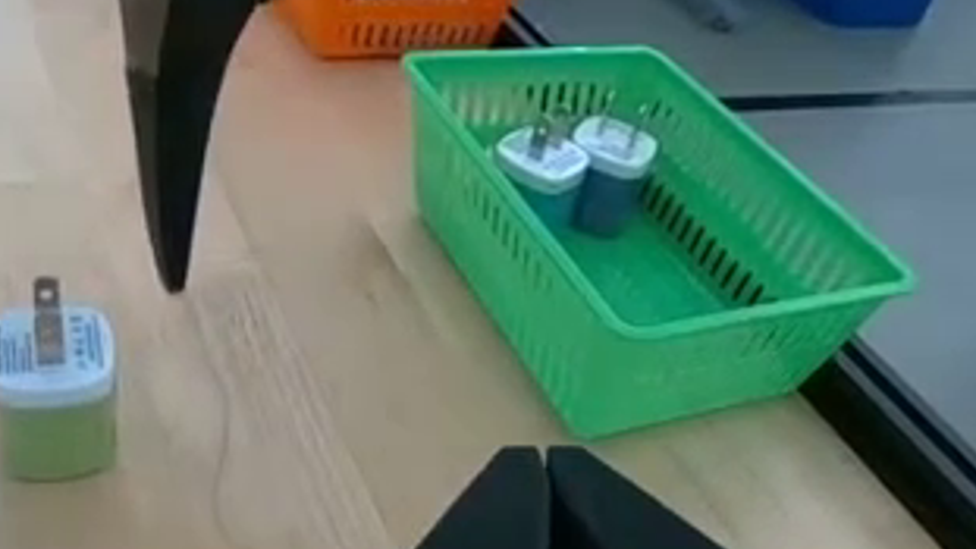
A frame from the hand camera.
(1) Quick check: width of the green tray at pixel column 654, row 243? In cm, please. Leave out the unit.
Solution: 15.9
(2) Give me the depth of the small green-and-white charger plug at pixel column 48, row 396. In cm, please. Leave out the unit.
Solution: 24.0
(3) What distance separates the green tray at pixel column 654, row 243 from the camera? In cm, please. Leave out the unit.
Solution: 39.0
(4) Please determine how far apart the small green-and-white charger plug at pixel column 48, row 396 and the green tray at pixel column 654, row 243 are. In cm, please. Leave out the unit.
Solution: 23.5
